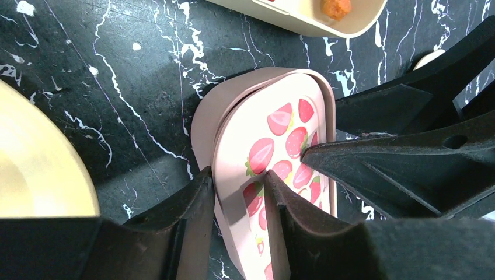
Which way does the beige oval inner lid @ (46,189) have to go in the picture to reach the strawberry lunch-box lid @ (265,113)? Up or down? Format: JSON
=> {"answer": "up"}
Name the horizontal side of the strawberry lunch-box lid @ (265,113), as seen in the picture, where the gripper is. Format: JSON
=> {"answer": "left"}
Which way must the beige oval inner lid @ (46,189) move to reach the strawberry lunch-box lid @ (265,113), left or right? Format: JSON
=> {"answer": "right"}
